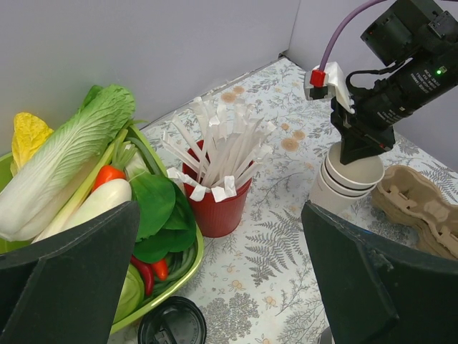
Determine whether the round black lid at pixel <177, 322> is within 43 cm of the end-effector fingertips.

yes

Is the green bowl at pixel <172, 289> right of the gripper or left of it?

left

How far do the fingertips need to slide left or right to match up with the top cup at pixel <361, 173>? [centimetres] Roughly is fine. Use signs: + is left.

-21

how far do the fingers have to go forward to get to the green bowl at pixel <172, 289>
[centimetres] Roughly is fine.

4

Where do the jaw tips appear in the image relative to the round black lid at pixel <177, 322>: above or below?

above

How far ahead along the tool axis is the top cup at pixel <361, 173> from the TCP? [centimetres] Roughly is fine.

19

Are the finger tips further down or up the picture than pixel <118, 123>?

down

